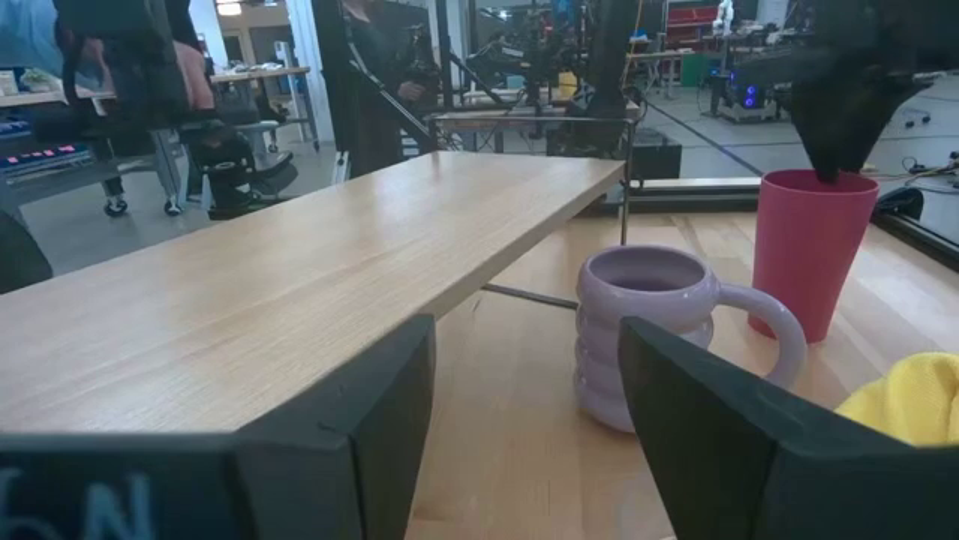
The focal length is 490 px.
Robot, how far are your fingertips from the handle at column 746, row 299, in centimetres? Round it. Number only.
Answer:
24
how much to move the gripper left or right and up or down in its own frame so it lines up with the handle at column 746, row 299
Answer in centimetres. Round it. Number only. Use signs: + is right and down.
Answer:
15, 6
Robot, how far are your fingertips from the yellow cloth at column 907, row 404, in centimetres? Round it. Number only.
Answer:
31
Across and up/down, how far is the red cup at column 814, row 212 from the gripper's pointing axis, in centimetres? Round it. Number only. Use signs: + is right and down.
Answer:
24, 3
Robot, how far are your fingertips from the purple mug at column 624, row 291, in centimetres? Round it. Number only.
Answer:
19
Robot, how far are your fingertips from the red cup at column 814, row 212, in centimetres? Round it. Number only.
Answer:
35
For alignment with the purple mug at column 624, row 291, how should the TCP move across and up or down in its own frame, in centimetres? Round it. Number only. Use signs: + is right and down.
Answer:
8, 6
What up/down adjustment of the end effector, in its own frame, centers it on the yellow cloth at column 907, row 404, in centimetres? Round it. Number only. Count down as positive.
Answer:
12
